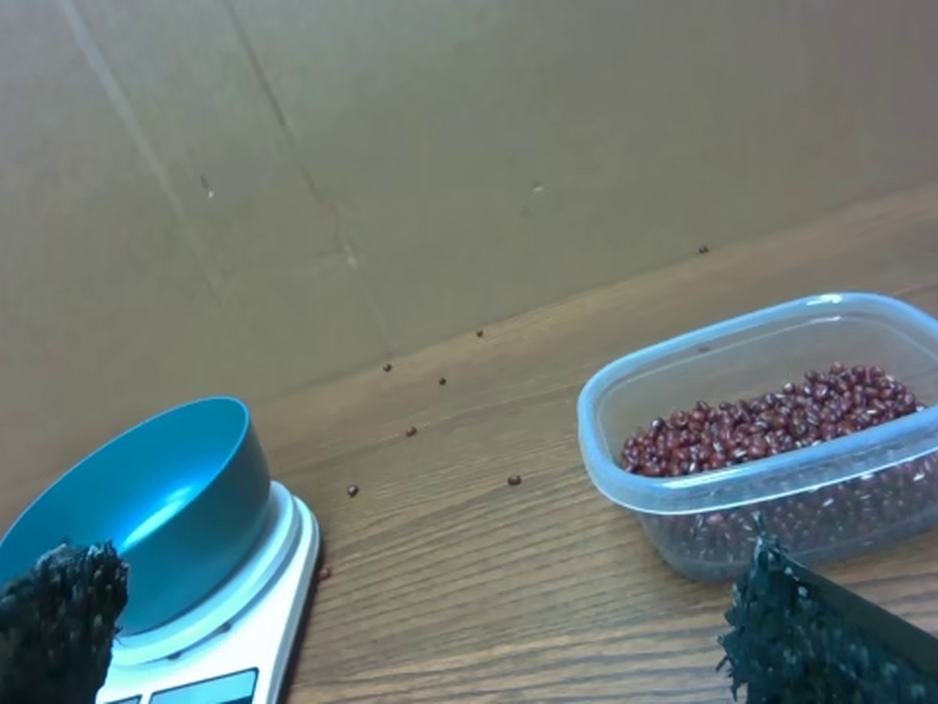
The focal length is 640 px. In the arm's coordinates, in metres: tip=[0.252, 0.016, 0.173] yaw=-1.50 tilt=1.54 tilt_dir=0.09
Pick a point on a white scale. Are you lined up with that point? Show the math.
White scale: pixel (212, 658)
Where the gripper would land if lowered straight down: below the picture
Error right in the picture ≈ -0.199 m
Error up in the picture ≈ 0.161 m
Picture right, in the arm's axes = (cos(yaw), sin(yaw)) = (cos(-1.50), sin(-1.50)) = (0.071, -0.997)
Picture up, in the arm's axes = (-sin(yaw), cos(yaw)) = (0.997, 0.071)
Move = error right * picture right + error up * picture up = -0.199 * (0.071, -0.997) + 0.161 * (0.997, 0.071) = (0.146, 0.210) m
New position = tip + move = (0.252, 0.016) + (0.146, 0.210) = (0.398, 0.226) m
Distance to move = sqrt(0.146^2 + 0.210^2) = 0.256 m
Lined up (within 0.02 m)? 0.256 >= 0.02, so no
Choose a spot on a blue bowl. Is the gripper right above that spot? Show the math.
Blue bowl: pixel (163, 495)
Where the gripper would land if lowered straight down: below the picture
Error right in the picture ≈ -0.271 m
Error up in the picture ≈ 0.293 m
Picture right, in the arm's axes = (cos(yaw), sin(yaw)) = (cos(-1.50), sin(-1.50)) = (0.071, -0.997)
Picture up, in the arm's axes = (-sin(yaw), cos(yaw)) = (0.997, 0.071)
Move = error right * picture right + error up * picture up = -0.271 * (0.071, -0.997) + 0.293 * (0.997, 0.071) = (0.273, 0.291) m
New position = tip + move = (0.252, 0.016) + (0.273, 0.291) = (0.525, 0.307) m
Distance to move = sqrt(0.273^2 + 0.291^2) = 0.399 m
Lined up (within 0.02 m)? 0.399 >= 0.02, so no
